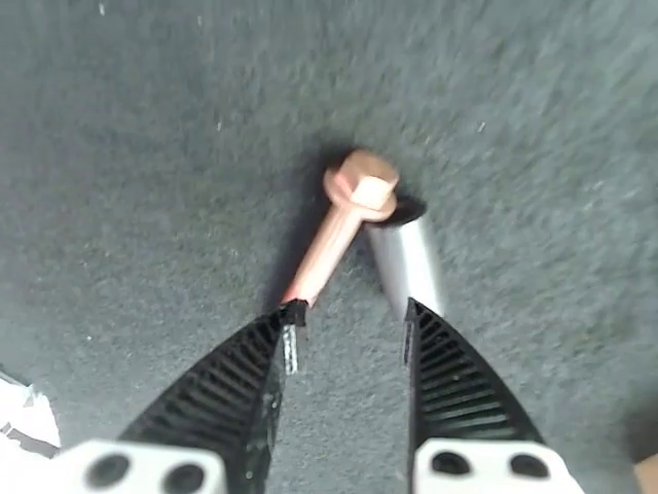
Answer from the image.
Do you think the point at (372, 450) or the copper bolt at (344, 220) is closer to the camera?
The copper bolt at (344, 220)
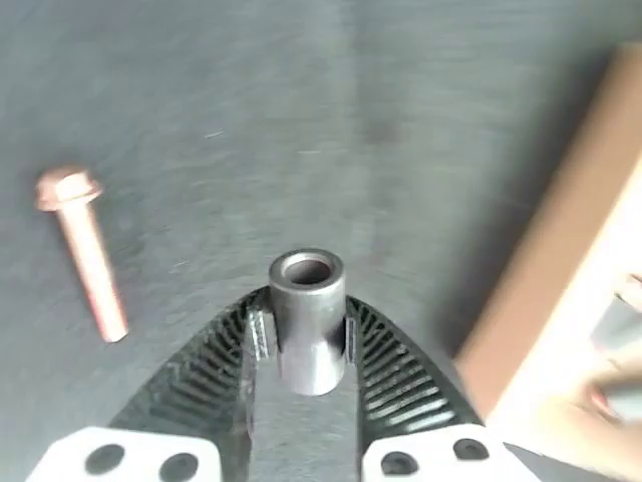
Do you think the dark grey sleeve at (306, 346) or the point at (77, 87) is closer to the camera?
The dark grey sleeve at (306, 346)
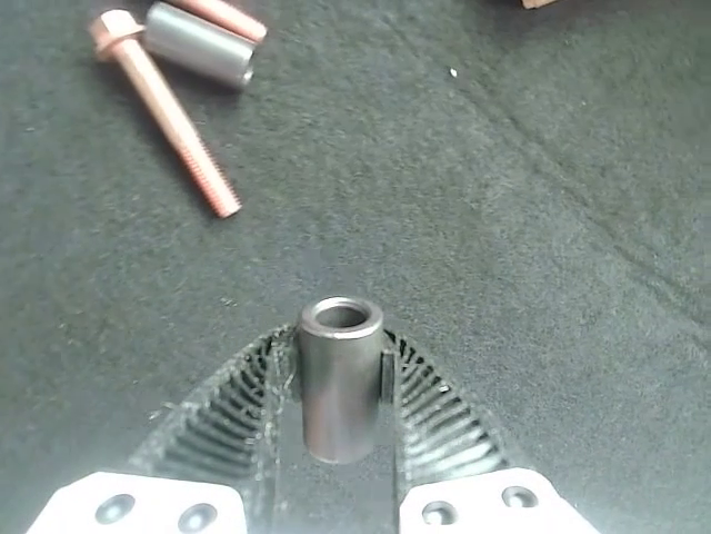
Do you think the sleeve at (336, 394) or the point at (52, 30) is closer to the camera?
The sleeve at (336, 394)
